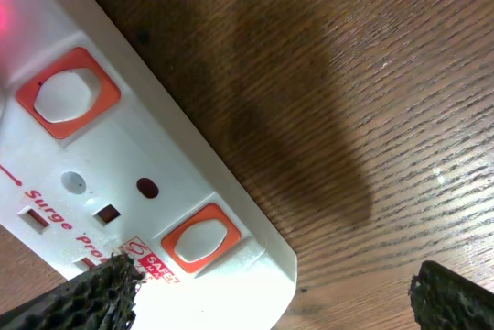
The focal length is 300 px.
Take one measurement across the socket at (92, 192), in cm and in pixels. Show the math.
Physical size ≈ 6.8 cm
Edges: (27, 245), (187, 118)
Size in pixels = √((187 - 27)² + (245 - 118)²) = 204 px
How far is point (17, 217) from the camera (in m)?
0.09
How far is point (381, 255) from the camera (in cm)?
12.1
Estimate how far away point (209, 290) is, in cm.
10.0
